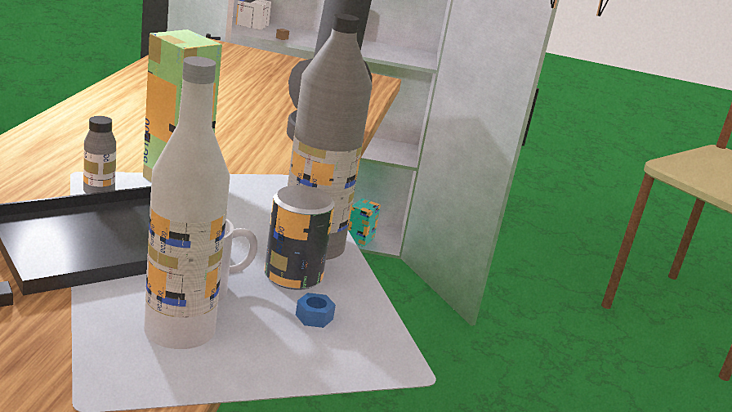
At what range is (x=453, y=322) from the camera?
7.305 ft

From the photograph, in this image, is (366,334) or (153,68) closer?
(366,334)

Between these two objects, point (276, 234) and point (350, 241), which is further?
point (350, 241)

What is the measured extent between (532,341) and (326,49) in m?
1.424

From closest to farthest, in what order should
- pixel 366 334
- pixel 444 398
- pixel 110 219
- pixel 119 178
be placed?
pixel 366 334, pixel 110 219, pixel 119 178, pixel 444 398

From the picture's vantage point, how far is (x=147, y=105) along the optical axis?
3.830ft

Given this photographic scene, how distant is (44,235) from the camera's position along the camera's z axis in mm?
1021

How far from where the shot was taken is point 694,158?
2.349 meters

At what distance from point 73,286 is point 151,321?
135mm

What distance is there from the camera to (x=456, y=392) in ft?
6.404

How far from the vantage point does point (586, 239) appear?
9.297 ft

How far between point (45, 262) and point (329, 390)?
38.0 cm

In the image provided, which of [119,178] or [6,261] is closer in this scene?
[6,261]

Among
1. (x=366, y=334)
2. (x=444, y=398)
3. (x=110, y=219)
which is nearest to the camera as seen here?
(x=366, y=334)

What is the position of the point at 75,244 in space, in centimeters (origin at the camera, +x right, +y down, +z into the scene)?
(-35.7, 4.7, 101.4)

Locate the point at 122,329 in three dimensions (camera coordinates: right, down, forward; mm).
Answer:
(-259, 132, 879)

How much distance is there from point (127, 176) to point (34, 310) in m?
0.360

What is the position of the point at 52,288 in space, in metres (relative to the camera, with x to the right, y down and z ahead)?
(-0.351, 0.093, 0.923)

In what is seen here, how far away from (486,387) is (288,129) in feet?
2.941

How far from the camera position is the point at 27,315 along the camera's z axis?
34.56 inches

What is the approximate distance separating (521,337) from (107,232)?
55.90 inches

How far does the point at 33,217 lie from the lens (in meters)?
1.055

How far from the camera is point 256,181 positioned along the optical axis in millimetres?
1269
